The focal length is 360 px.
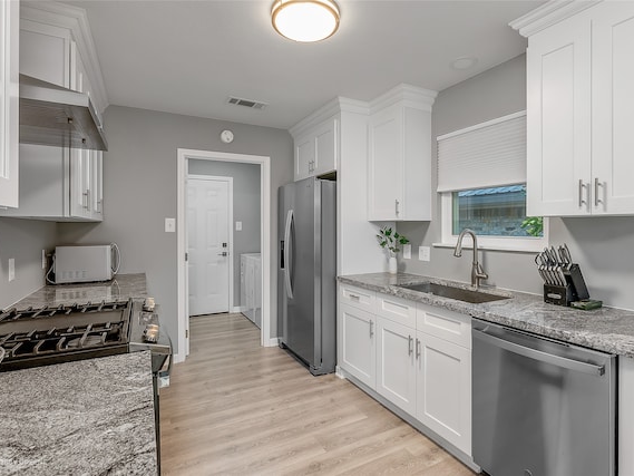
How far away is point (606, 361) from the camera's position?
50.6 inches

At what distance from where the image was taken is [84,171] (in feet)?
7.10

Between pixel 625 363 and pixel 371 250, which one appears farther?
pixel 371 250

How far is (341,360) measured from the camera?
122 inches

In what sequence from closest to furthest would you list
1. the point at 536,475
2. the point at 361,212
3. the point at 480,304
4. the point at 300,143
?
the point at 536,475
the point at 480,304
the point at 361,212
the point at 300,143

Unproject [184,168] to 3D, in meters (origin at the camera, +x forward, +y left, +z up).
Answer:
(3.57, 1.30, 0.68)

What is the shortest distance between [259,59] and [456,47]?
1253mm

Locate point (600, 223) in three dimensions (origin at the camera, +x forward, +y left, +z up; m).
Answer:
(1.86, -1.48, 0.08)

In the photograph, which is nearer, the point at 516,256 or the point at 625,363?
the point at 625,363

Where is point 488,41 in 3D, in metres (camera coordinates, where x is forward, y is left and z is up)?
(2.13, -1.02, 1.17)

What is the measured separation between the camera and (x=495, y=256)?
2.46 metres

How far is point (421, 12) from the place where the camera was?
1861mm

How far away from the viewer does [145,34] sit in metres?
2.08

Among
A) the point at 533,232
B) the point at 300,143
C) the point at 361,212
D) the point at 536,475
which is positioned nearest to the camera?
the point at 536,475

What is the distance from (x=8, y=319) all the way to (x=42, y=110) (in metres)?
0.94

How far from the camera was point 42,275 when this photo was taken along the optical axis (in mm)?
2592

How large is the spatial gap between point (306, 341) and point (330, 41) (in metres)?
2.42

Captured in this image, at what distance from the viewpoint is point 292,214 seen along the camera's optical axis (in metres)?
3.52

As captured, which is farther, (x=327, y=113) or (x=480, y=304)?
(x=327, y=113)

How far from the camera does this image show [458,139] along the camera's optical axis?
274 centimetres

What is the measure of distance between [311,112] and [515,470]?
3065 millimetres

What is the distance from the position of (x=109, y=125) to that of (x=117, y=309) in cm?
212

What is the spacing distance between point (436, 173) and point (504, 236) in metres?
0.76
